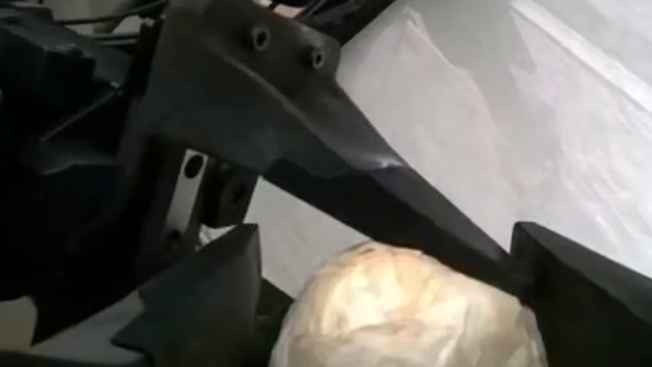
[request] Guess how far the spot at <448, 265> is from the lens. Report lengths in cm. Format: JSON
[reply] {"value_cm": 9.4}
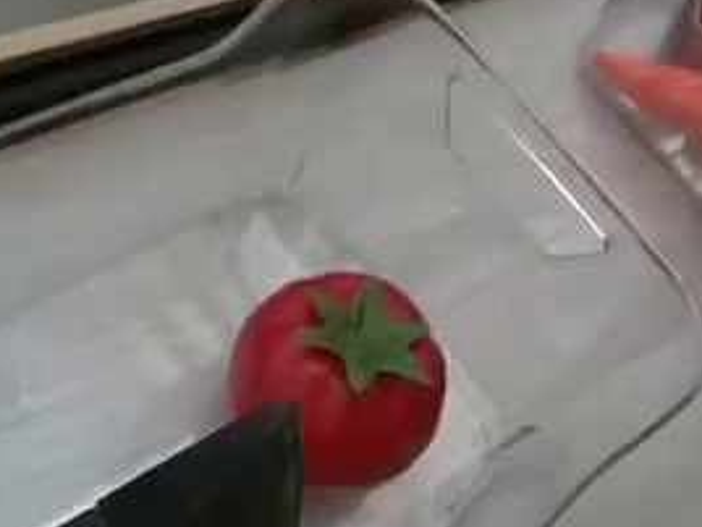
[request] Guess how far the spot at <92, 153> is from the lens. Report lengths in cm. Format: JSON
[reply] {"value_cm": 33.6}
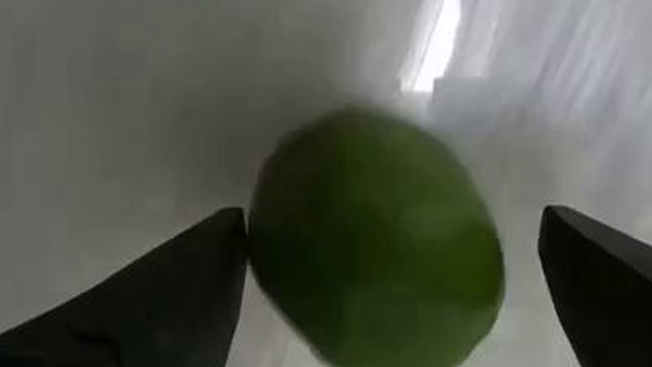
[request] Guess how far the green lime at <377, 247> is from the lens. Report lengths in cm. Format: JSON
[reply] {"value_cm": 9.4}
